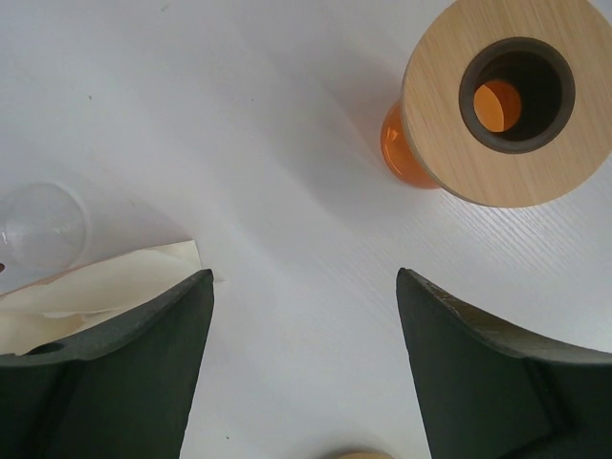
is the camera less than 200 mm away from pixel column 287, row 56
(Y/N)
N
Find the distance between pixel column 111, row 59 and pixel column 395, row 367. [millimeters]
approx 387 mm
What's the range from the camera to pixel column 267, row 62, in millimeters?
Roughly 334 mm.
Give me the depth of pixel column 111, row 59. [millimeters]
Approximately 335 mm.
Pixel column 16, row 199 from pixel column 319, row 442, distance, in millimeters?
Just about 369 mm.
